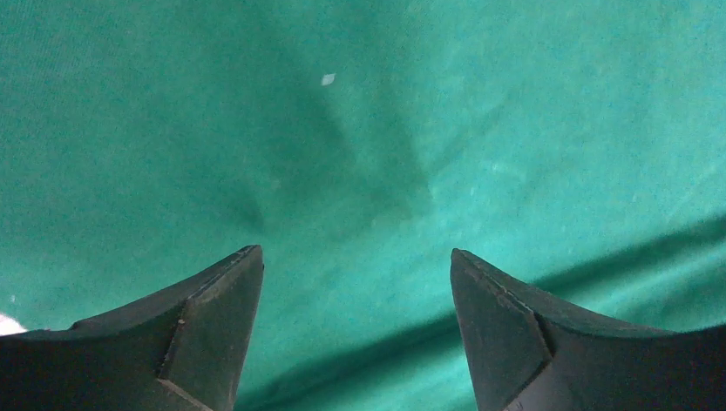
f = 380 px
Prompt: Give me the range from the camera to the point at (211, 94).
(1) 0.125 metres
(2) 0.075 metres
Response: (1) 0.125 metres

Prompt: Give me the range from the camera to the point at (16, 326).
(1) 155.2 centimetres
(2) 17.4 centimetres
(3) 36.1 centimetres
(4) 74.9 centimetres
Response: (2) 17.4 centimetres

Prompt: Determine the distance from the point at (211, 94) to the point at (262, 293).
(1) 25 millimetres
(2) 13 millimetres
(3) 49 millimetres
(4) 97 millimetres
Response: (4) 97 millimetres

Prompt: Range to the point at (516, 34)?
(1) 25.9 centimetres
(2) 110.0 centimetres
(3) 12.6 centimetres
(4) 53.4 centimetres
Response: (3) 12.6 centimetres

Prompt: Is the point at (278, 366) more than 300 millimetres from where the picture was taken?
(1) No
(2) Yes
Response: (1) No

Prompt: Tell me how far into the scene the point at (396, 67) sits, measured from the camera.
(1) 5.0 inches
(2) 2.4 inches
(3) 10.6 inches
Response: (1) 5.0 inches

